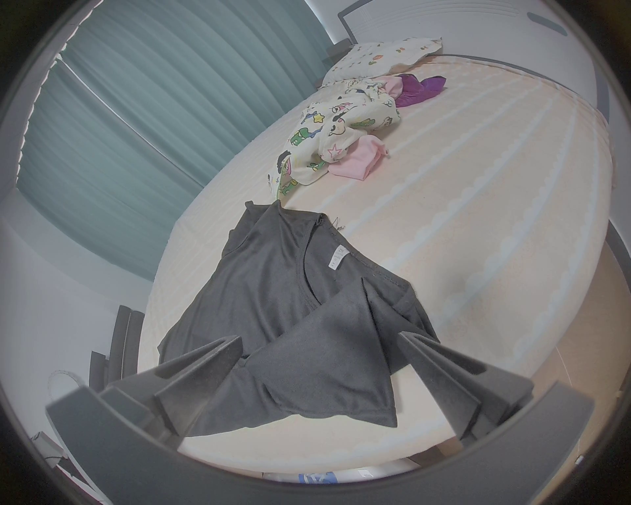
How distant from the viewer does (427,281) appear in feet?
0.49

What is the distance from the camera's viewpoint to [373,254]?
19.6 cm

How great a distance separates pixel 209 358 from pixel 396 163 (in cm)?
32.0

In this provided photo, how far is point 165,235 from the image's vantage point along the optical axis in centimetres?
154.4

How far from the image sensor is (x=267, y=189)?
0.42m

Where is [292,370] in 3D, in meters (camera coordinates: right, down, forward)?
(-0.025, 0.132, 0.168)

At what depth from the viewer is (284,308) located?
8.57 inches

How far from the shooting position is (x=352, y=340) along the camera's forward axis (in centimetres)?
15.5

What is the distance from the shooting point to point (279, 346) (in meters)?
0.19

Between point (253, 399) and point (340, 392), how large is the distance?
0.412 ft

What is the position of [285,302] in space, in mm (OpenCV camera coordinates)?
(-40, 66, 221)

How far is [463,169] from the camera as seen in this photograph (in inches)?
6.89

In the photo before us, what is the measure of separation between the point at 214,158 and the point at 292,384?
5.559 ft

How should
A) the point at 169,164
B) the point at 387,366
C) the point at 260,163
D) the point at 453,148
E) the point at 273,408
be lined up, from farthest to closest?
the point at 169,164 > the point at 260,163 > the point at 453,148 > the point at 273,408 > the point at 387,366

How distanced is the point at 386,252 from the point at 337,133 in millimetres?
202

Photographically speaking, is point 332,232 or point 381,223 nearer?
point 381,223

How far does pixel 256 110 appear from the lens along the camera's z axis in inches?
43.53

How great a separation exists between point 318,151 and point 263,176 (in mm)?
279

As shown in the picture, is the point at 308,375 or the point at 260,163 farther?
the point at 260,163

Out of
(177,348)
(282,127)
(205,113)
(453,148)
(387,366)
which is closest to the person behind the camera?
(387,366)

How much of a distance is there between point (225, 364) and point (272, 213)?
255 mm

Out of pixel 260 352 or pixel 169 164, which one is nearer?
pixel 260 352

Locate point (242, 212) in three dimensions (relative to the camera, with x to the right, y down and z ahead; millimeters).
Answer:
(-202, -111, 443)
